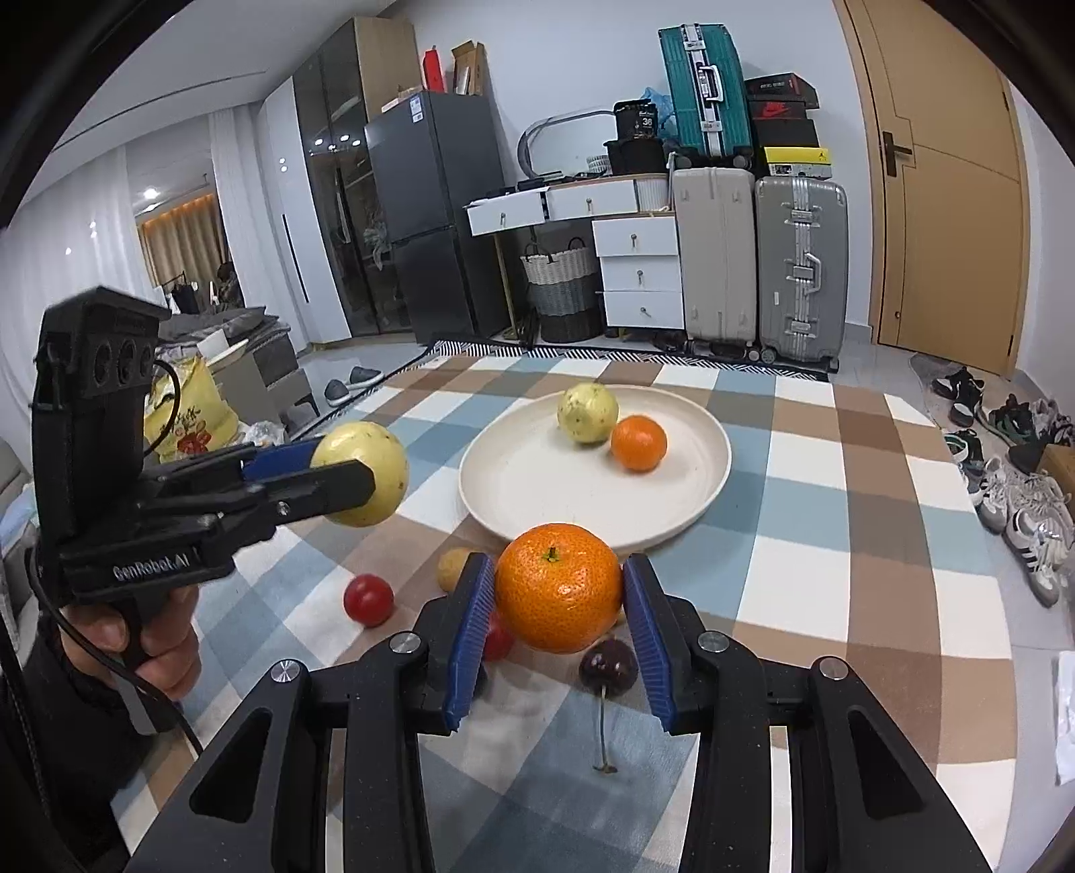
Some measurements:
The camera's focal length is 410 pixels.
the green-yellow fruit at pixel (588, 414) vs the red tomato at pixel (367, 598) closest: red tomato
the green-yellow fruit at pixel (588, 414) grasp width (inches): 2.0
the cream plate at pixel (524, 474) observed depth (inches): 13.5
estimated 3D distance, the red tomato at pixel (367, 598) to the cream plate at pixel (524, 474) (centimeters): 16.4
